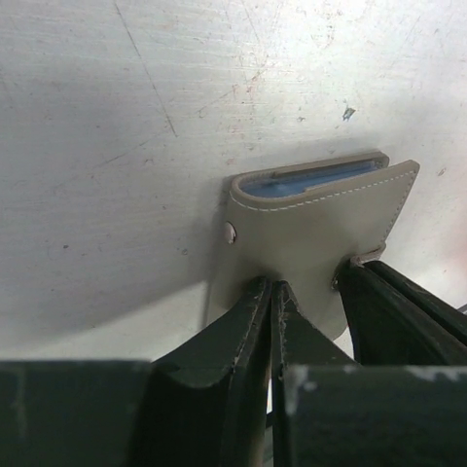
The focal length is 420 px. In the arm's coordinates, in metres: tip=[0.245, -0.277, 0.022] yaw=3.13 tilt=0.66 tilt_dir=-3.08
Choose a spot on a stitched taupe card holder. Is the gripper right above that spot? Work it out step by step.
Stitched taupe card holder: pixel (312, 213)
Spot straight below the gripper: (247, 260)
Error right in the image ≈ 0.017 m
Error up in the image ≈ 0.027 m
Image right, in the arm's axes = (cos(yaw), sin(yaw)) = (cos(3.13), sin(3.13)) = (-1.000, 0.012)
Image up, in the arm's axes = (-sin(yaw), cos(yaw)) = (-0.012, -1.000)
Move = error right × image right + error up × image up = 0.017 × (-1.000, 0.012) + 0.027 × (-0.012, -1.000) = (-0.017, -0.027) m
New position = tip + move = (0.245, -0.277) + (-0.017, -0.027) = (0.228, -0.304) m
Length of the move = √((-0.017)² + (-0.027)²) = 0.032 m
Lined up (within 0.02 m)? 0.032 ≥ 0.02, so no
